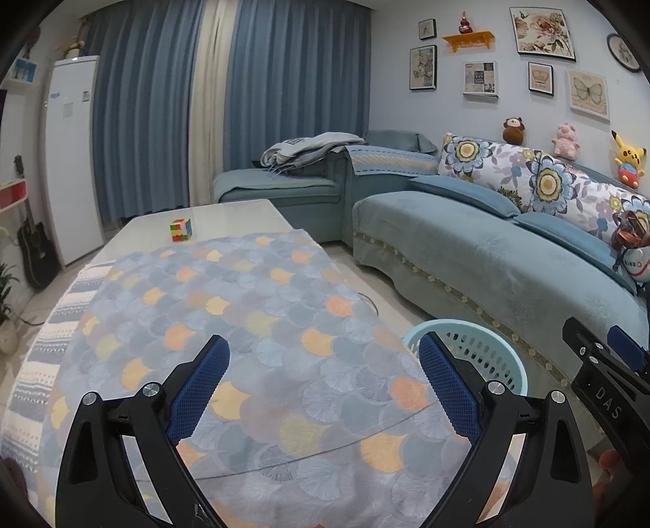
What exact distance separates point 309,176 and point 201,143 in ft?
3.787

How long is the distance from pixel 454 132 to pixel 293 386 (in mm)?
2005

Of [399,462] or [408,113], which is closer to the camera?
[399,462]

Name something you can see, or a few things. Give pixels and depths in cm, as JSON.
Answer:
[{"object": "colourful puzzle cube", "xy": [181, 230], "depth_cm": 66.5}]

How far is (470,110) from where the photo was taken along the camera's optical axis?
132.4cm

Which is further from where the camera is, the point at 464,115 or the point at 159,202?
the point at 159,202

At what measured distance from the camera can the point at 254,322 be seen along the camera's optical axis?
1.217ft

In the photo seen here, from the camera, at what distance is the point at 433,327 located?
484mm

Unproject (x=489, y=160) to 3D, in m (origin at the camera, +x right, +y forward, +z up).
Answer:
(0.911, 1.077, 0.602)

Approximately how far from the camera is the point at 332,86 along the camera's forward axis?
2.082 m

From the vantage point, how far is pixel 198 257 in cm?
54.7

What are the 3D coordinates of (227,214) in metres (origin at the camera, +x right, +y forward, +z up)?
(-0.388, 0.923, 0.215)

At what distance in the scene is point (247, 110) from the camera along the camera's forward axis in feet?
6.181

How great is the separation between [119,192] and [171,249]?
1891mm

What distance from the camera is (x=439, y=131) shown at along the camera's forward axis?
5.423 feet

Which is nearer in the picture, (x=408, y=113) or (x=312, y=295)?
(x=312, y=295)

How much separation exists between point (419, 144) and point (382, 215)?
111.3cm

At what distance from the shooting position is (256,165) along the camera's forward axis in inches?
75.53
